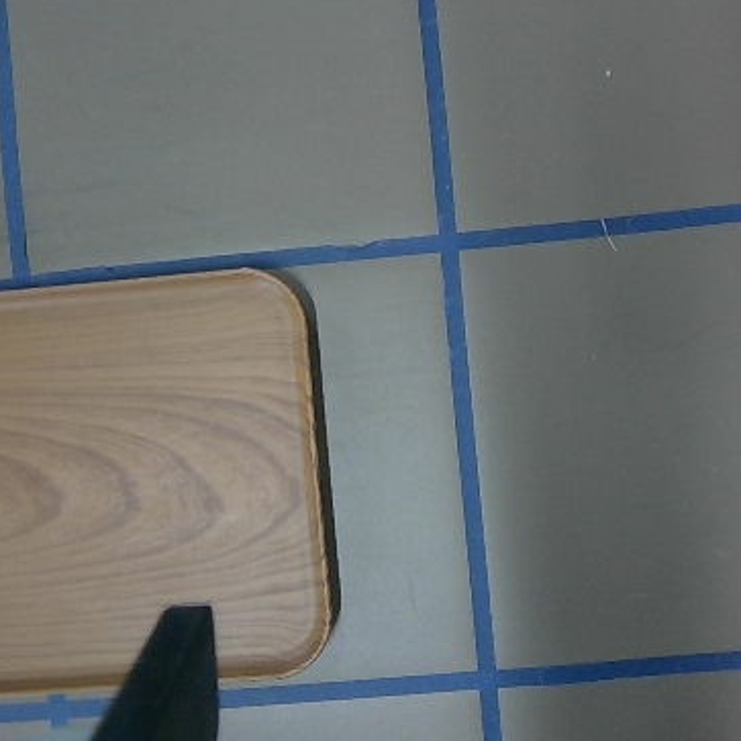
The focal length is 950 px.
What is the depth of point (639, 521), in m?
0.517
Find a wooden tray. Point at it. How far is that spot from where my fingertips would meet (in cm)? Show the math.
Where the fingertips would meet: at (497, 626), depth ≈ 16.0 cm
Wooden tray: at (52, 478), depth ≈ 53.3 cm
Forward = object depth − fingertip depth = 53.3 − 16.0 = 37.3 cm
Right of the fingertips ≈ -22.2 cm
Down from the fingertips ≈ 5.0 cm
Straight-line distance = √(forward² + right² + down²) = √(37.3² + (-22.2)² + 5.0²) = 43.7 cm
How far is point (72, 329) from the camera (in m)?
0.535
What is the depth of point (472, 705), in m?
0.519
